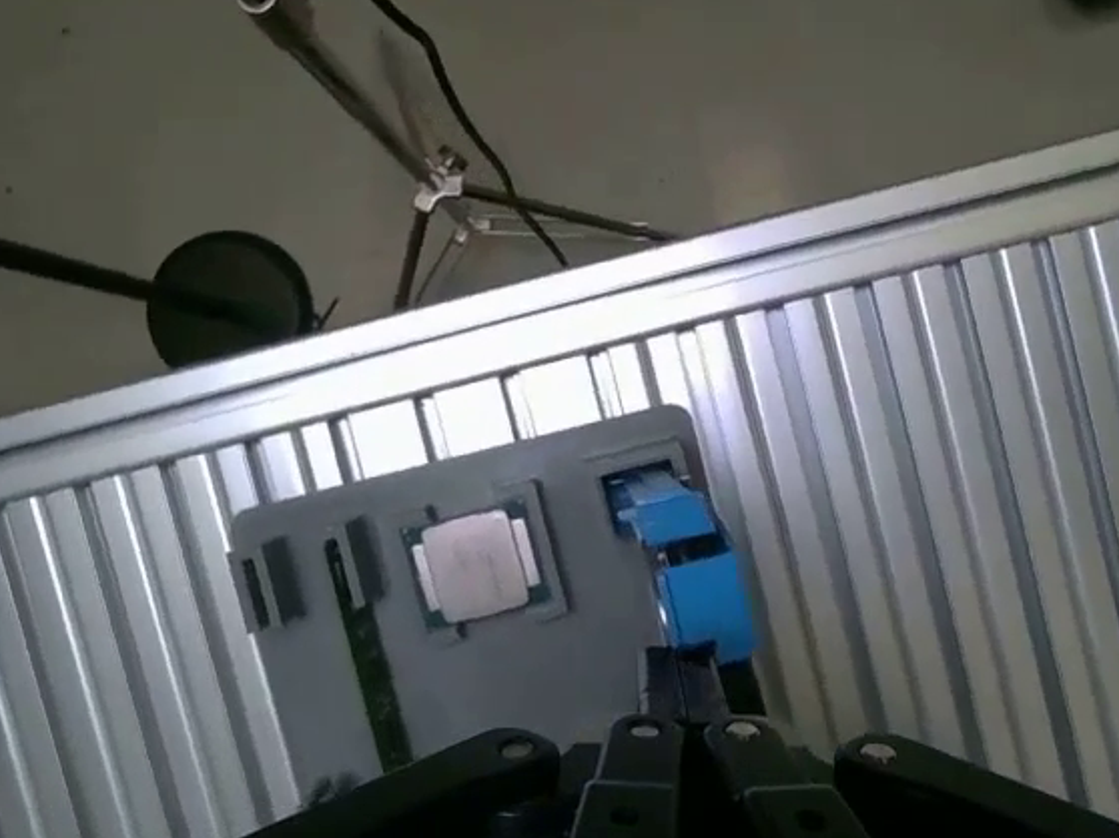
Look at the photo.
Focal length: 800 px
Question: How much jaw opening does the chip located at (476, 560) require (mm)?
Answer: 50 millimetres

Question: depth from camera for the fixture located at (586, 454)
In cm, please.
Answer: 34.1 centimetres

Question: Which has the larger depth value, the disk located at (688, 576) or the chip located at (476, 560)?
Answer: The chip

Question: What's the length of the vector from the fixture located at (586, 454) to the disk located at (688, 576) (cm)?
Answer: 15.4 centimetres

